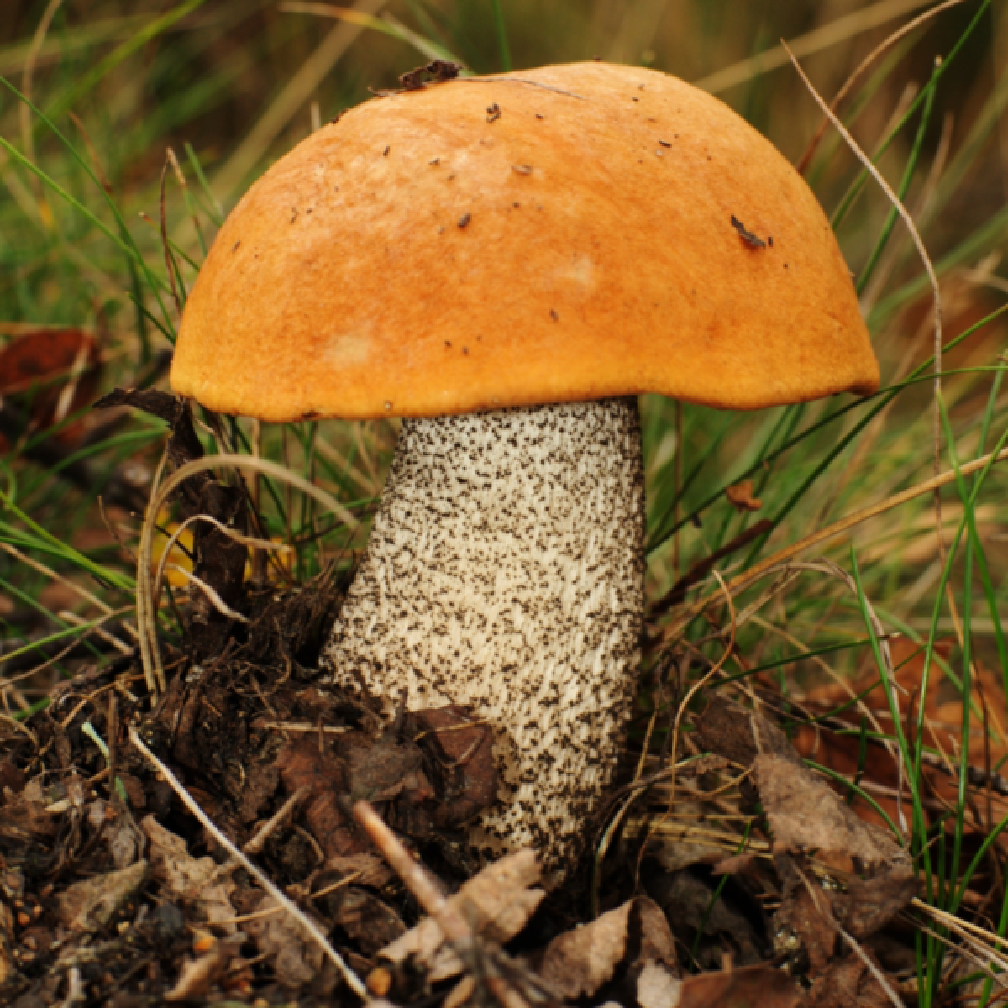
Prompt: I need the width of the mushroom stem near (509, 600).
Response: 5.0 centimeters

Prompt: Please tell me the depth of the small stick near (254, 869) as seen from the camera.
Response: 18.6 centimeters

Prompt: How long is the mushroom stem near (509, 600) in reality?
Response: 7.7 centimeters

